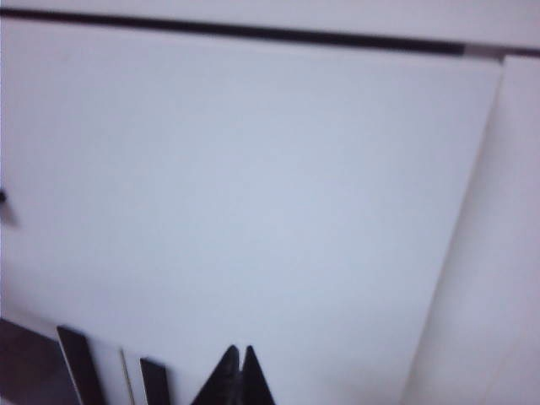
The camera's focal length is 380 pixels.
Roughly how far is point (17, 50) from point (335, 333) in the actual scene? 23.3 centimetres
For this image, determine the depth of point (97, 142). 21.6 centimetres
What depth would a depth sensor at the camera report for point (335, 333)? 21.6 centimetres
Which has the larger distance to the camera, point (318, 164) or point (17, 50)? point (17, 50)
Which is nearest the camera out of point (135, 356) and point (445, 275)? point (445, 275)
